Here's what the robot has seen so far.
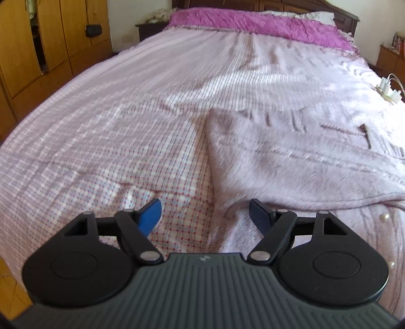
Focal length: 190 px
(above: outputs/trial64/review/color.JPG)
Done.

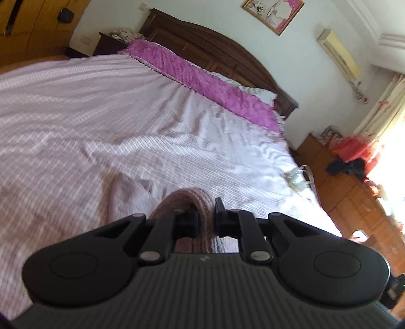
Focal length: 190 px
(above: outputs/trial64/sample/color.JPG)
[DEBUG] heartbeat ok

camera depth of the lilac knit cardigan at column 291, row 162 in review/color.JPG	22.1 cm
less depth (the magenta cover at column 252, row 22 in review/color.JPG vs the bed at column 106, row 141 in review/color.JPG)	the bed
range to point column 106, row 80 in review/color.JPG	43.1 cm
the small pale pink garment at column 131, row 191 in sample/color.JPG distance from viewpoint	29.7 cm
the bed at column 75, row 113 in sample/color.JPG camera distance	37.9 cm
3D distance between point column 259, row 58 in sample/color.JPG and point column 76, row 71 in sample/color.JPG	207.1 cm
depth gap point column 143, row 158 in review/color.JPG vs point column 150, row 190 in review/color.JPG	3.3 cm
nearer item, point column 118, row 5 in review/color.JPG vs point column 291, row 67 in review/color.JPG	point column 291, row 67 in review/color.JPG
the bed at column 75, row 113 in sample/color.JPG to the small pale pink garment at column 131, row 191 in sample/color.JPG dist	27.1 cm
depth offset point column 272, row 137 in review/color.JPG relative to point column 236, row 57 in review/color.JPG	-35.1 cm
